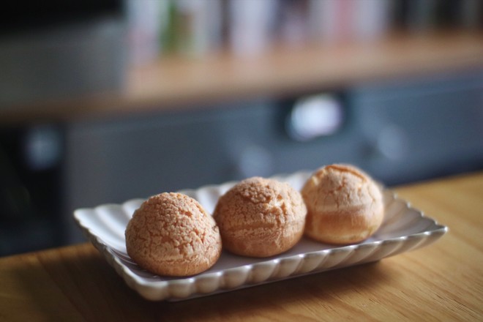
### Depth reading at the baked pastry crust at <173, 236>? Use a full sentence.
Judging by eye, the baked pastry crust at <173, 236> is 27.7 inches from the camera.

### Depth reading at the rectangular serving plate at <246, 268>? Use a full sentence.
Judging by eye, the rectangular serving plate at <246, 268> is 27.2 inches from the camera.

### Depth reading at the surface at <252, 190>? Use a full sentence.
Judging by eye, the surface at <252, 190> is 29.3 inches from the camera.

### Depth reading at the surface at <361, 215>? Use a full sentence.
Judging by eye, the surface at <361, 215> is 29.7 inches from the camera.

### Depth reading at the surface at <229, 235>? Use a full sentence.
Judging by eye, the surface at <229, 235> is 29.0 inches from the camera.

